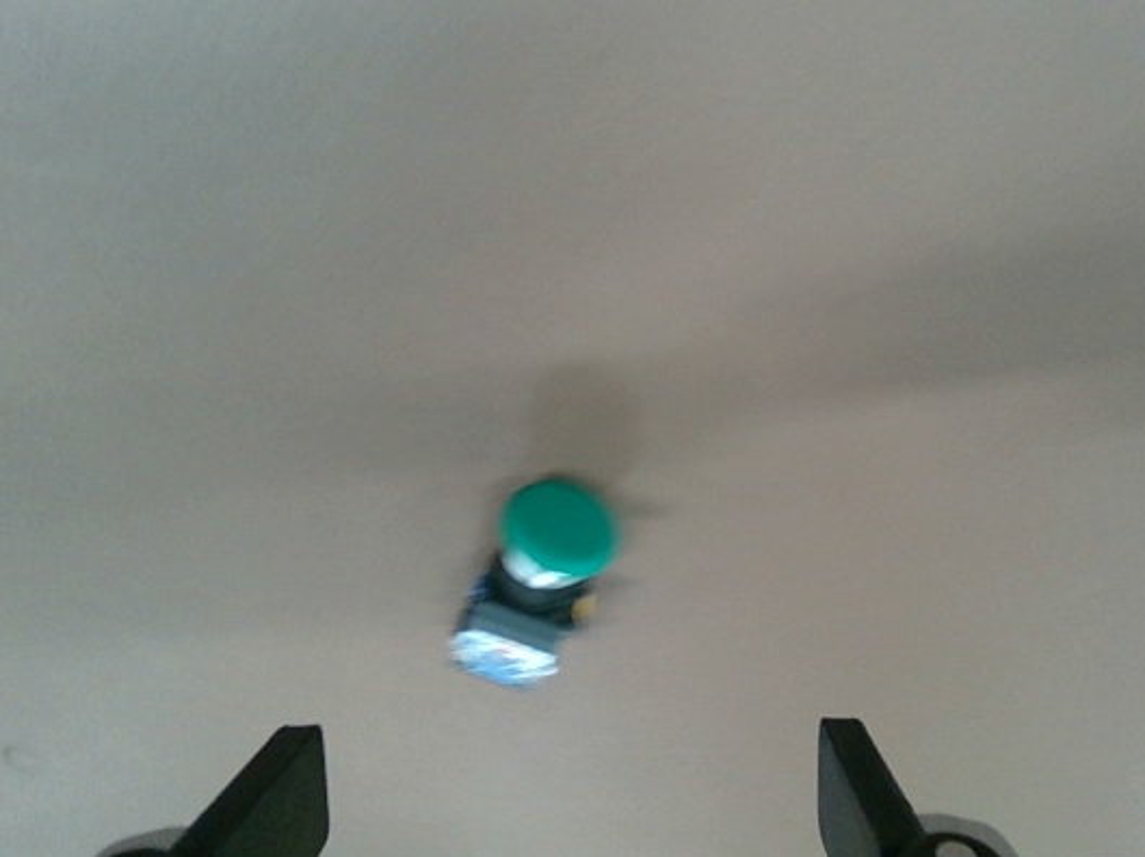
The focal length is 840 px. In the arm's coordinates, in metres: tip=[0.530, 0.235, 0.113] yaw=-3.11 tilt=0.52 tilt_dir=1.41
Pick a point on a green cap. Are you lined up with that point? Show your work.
Green cap: at (559, 522)
Spot straight below the gripper: (635, 403)
Offset right in the picture ≈ -0.024 m
Offset up in the picture ≈ -0.036 m
Picture right, in the arm's axes = (cos(yaw), sin(yaw)) = (cos(-3.11), sin(-3.11)) = (-1.000, -0.032)
Picture up, in the arm's axes = (-sin(yaw), cos(yaw)) = (0.032, -1.000)
Move = offset right * picture right + offset up * picture up = -0.024 * (-1.000, -0.032) + (-0.036) * (0.032, -1.000) = (0.023, 0.037) m
New position = tip + move = (0.530, 0.235) + (0.023, 0.037) = (0.553, 0.272) m
Length of the move = sqrt(0.023^2 + 0.037^2) = 0.044 m
Lined up (within 0.02 m)? 0.044 >= 0.02, so no
